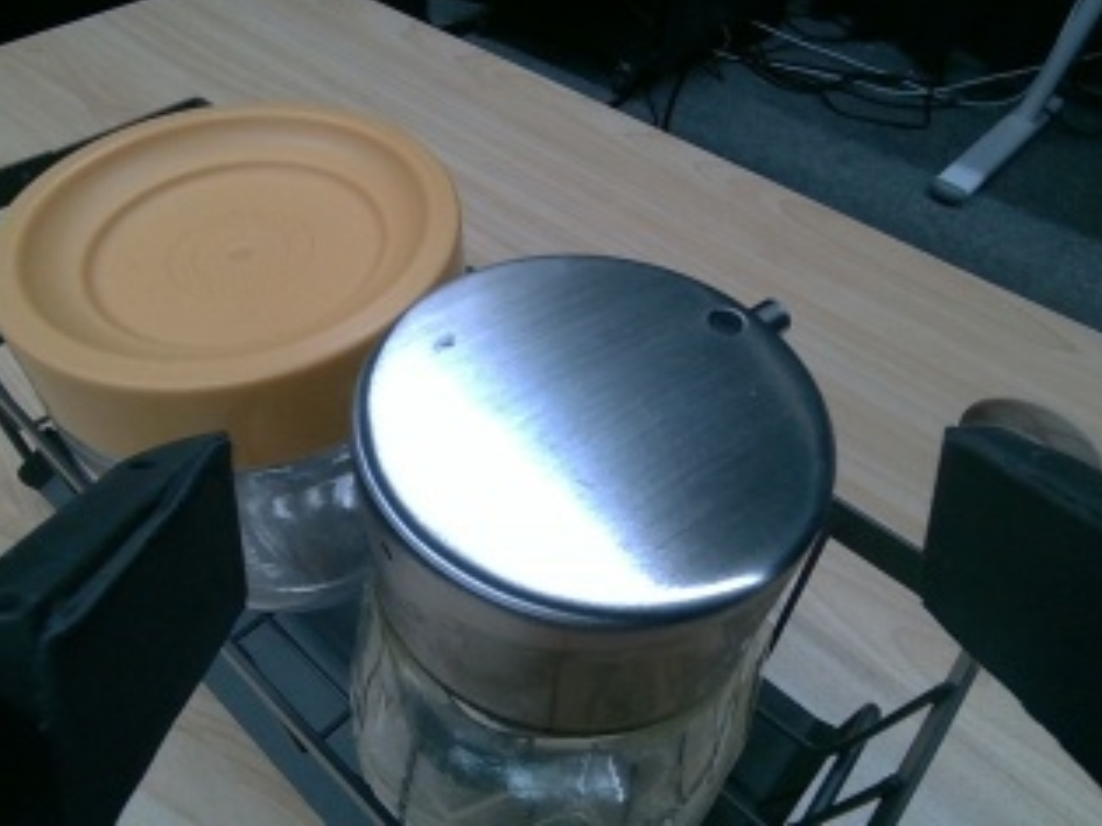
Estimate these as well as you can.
Q: Which way, right or left in the camera view, would the orange plastic lid at column 215, row 257 need to slide to close the horizontal gap with the shiny steel lid at column 596, row 446?
A: right
Q: If pixels are streamed from the bottom row upward, does the shiny steel lid at column 596, row 446 arrive after the orange plastic lid at column 215, row 257?
A: no
Q: In top-left-origin pixel coordinates, is the y of the orange plastic lid at column 215, row 257 minus the y of the shiny steel lid at column 596, row 446 positive or negative?
A: negative
Q: Which direction, right or left as seen in the image, should the orange plastic lid at column 215, row 257 be nudged to get it farther from the shiny steel lid at column 596, row 446?
A: left
